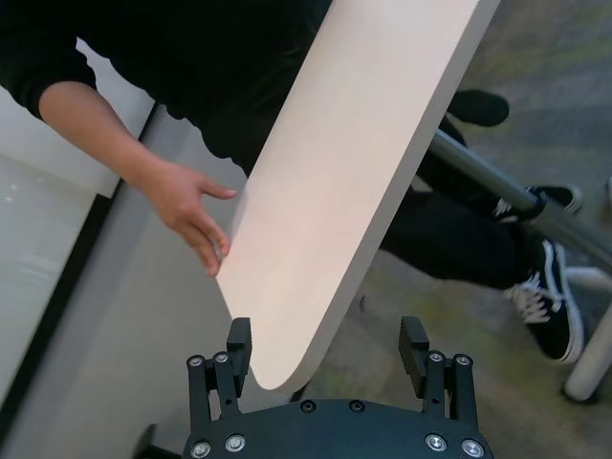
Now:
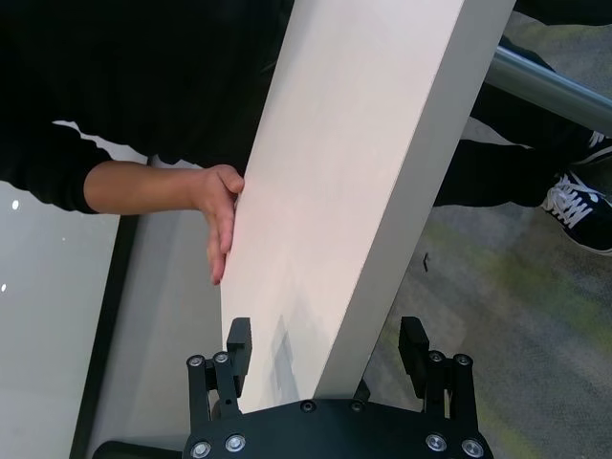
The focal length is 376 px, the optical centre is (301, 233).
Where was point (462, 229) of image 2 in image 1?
[396, 276]
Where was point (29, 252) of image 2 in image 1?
out of view
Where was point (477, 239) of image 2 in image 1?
[408, 285]
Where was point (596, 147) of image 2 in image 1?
[500, 216]
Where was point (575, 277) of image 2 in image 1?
[482, 318]
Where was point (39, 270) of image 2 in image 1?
out of view
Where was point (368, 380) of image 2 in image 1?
hidden
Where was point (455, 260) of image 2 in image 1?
[389, 303]
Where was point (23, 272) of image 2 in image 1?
out of view
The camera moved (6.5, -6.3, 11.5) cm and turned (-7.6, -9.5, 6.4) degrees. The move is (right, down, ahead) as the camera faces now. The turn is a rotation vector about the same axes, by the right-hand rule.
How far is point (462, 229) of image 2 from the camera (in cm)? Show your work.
Same point in image 1: (396, 276)
Lens distortion: small
With the camera's turn undone = (396, 276) rotated by (7.6, 9.5, -6.4) degrees = (467, 212)
Parallax in y = 212 - 229 = -17 px
Pixels from centre = 212 - 233 = -21 px
Depth = (focal length * move down - pixels from centre * move ahead) / parallax = (376 * (-6.3) - (-21) * 11.5) / (-17) = (-2368.8 - (-241.5)) / (-17) = -2127.3 / (-17) = 125.1 cm
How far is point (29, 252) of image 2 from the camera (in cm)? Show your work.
Same point in image 1: out of view, so can't triangulate
Depth: about 114.2 cm
